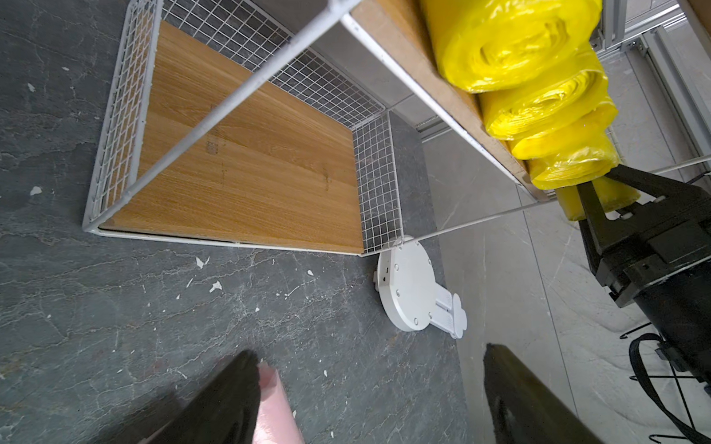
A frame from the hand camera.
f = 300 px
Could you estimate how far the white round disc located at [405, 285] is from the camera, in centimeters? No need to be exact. 42
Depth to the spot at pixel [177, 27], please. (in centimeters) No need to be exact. 30
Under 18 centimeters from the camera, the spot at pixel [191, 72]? no
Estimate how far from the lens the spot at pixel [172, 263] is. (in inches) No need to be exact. 10
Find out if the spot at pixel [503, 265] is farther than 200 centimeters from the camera no
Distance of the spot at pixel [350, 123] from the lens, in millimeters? 476
